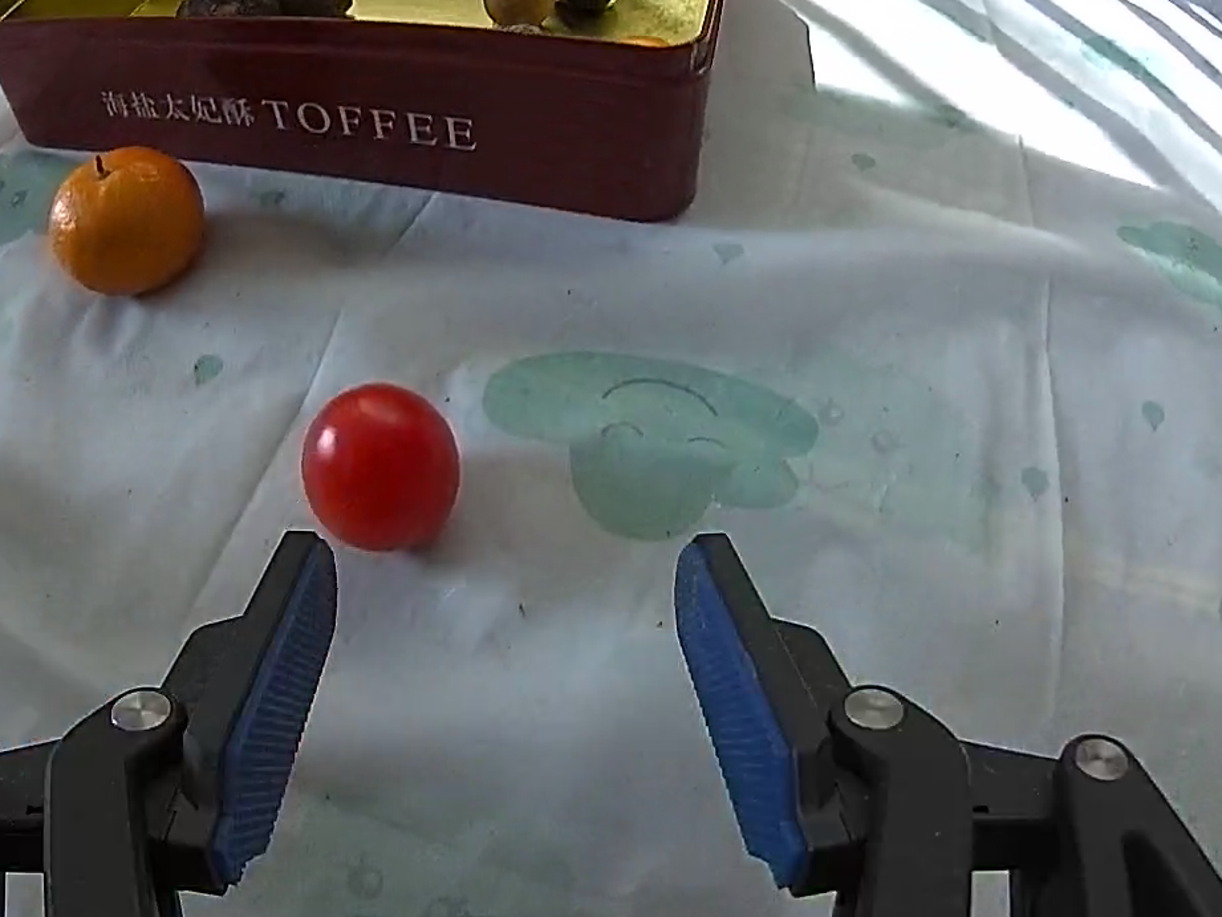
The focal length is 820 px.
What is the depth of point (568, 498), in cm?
16.2
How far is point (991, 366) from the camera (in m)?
0.175
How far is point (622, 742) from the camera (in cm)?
13.0
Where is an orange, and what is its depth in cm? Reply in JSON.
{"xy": [128, 211], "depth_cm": 18.3}
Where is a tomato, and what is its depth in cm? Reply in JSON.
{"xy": [378, 450], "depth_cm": 14.0}
